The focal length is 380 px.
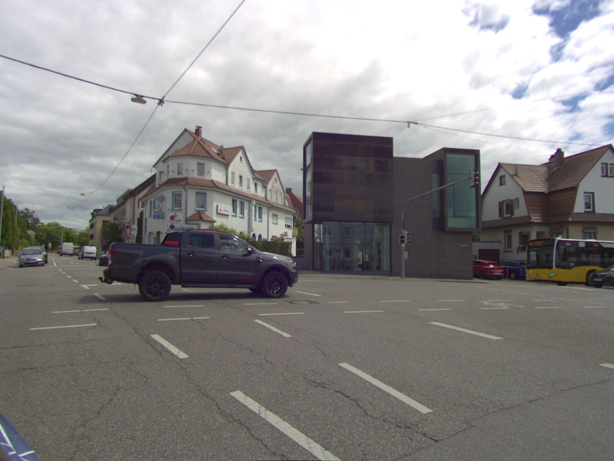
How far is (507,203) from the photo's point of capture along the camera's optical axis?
3571cm

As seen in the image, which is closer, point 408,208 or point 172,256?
point 172,256

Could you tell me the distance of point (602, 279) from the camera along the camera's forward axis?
21.4 m

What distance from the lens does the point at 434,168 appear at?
2943cm

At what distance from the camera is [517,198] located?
113 ft

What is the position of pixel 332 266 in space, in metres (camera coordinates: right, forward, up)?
(3.44, 51.53, -4.66)

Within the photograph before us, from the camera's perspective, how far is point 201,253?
9987 millimetres

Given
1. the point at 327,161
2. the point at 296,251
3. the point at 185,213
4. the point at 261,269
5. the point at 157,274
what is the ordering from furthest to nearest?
1. the point at 296,251
2. the point at 185,213
3. the point at 327,161
4. the point at 261,269
5. the point at 157,274

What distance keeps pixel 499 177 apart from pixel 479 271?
10.6 metres

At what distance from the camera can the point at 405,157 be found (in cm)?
2904

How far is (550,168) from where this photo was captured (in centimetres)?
3648

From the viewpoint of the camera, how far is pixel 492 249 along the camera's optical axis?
36.1 m

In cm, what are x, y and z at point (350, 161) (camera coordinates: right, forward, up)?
(314, 2760, 485)

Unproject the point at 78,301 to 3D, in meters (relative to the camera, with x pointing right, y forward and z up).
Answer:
(-5.63, 9.32, -1.71)

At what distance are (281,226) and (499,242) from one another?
2757 centimetres

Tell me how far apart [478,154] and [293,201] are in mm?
44090

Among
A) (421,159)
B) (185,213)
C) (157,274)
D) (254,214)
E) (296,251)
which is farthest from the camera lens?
(296,251)

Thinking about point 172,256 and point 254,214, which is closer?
point 172,256

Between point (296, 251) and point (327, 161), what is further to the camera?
point (296, 251)

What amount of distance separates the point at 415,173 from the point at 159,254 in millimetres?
23438

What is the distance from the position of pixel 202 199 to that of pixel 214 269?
91.7 feet

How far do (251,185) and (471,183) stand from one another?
28.9 m

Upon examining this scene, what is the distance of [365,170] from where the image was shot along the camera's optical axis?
27.7m
